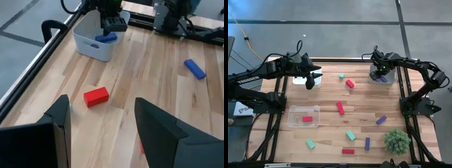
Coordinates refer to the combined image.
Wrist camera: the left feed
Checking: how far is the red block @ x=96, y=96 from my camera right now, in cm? It's about 42.6 cm away.
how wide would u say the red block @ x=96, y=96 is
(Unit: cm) My estimate is 4.0 cm.
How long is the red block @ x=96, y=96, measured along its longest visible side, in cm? 6.4 cm, roughly.
